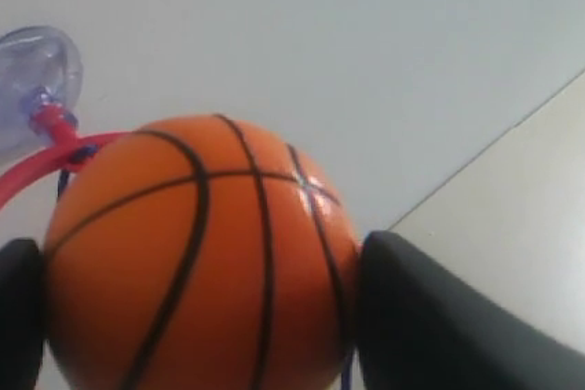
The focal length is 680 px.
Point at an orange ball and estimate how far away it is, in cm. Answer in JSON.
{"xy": [201, 281], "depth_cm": 10.1}
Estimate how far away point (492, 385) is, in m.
0.073
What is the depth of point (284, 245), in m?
0.104
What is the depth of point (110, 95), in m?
0.209
